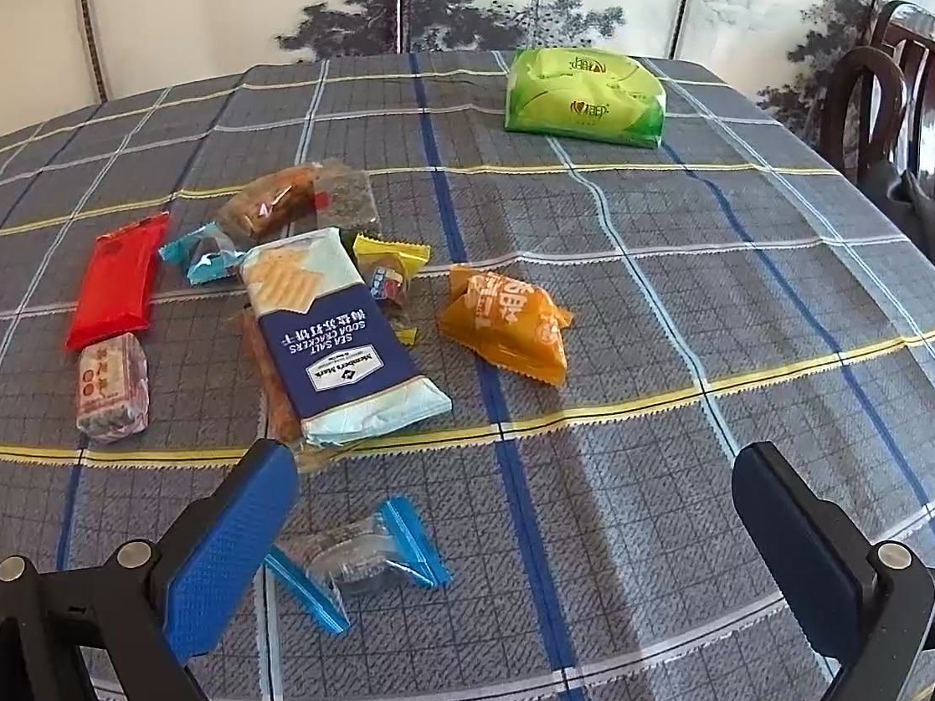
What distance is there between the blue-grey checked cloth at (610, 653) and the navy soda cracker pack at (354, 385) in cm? 14.2
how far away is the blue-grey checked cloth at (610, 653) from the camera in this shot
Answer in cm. 15.1
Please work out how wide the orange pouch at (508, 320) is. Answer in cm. 5.5
